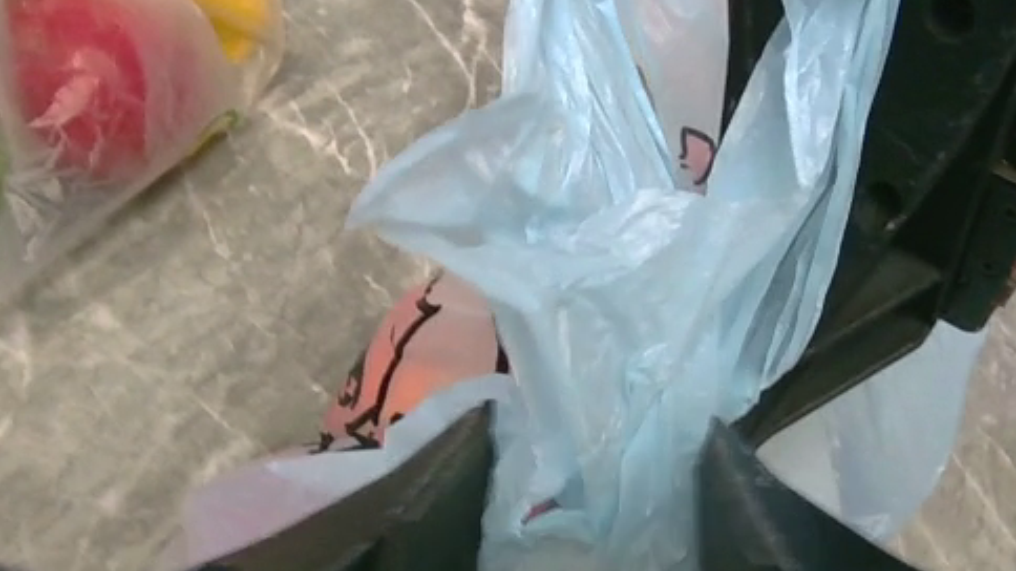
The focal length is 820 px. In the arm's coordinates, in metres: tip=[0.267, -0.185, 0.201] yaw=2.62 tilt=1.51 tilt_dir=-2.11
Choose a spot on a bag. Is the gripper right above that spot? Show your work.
Bag: pixel (630, 244)
Where the gripper would land: (594, 430)
Error right in the picture ≈ -0.005 m (measured in the arm's xy plane; from this camera angle, the point appears right of the landing spot)
Error up in the picture ≈ 0.017 m
Picture right, in the arm's axes = (cos(yaw), sin(yaw)) = (cos(2.62), sin(2.62)) = (-0.867, 0.498)
Picture up, in the arm's axes = (-sin(yaw), cos(yaw)) = (-0.498, -0.867)
Move = error right * picture right + error up * picture up = -0.005 * (-0.867, 0.498) + 0.017 * (-0.498, -0.867) = (-0.004, -0.017) m
Goal = tip + move = (0.267, -0.185) + (-0.004, -0.017) = (0.263, -0.202) m
Distance to move = sqrt((-0.004)^2 + (-0.017)^2) = 0.017 m
Lined up (within 0.02 m)? 0.017 < 0.02, so yes
